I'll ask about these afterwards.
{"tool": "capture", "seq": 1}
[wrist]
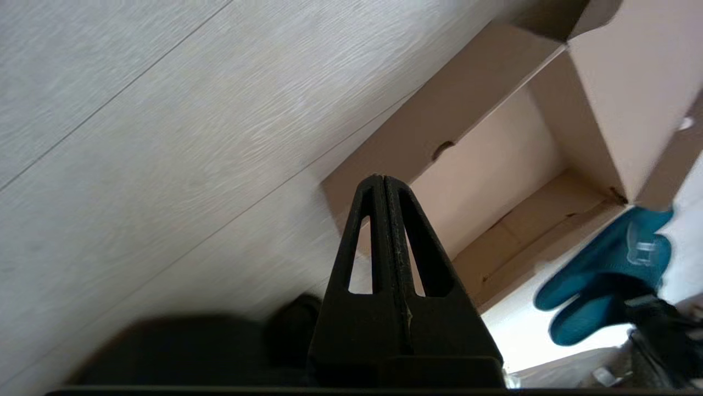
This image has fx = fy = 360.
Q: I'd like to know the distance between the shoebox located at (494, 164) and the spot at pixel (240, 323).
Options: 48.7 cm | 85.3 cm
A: 48.7 cm
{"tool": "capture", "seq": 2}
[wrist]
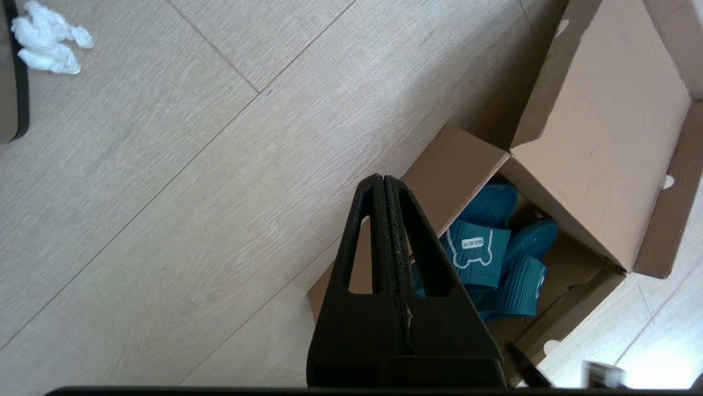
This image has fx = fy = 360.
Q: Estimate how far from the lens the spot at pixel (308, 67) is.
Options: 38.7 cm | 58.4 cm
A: 38.7 cm
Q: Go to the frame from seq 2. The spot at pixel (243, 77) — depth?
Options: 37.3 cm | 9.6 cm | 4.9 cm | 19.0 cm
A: 37.3 cm
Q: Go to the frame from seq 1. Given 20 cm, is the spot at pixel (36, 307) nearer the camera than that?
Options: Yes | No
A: No
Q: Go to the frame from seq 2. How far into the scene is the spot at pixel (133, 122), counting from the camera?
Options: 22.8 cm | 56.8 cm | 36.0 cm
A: 36.0 cm
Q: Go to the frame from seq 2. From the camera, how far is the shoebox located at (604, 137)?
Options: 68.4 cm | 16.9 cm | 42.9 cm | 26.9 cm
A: 42.9 cm
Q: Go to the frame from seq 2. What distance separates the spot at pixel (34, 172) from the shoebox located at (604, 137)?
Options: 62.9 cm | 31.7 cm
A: 62.9 cm
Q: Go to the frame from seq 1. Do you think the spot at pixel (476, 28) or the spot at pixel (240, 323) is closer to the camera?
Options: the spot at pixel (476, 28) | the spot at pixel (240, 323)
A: the spot at pixel (476, 28)
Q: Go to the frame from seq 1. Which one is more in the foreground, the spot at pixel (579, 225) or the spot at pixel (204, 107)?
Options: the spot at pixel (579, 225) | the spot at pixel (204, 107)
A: the spot at pixel (204, 107)
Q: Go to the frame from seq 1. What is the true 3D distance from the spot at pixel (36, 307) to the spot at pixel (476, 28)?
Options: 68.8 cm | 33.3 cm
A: 68.8 cm
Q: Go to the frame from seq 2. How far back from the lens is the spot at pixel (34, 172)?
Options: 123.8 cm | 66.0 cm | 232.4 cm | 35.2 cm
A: 35.2 cm
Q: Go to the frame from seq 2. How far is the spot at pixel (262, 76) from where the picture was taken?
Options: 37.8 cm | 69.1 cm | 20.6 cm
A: 37.8 cm
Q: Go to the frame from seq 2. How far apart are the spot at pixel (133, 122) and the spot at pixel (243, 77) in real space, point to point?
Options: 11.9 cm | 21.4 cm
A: 11.9 cm
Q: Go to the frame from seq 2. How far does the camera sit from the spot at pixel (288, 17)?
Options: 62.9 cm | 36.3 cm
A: 36.3 cm
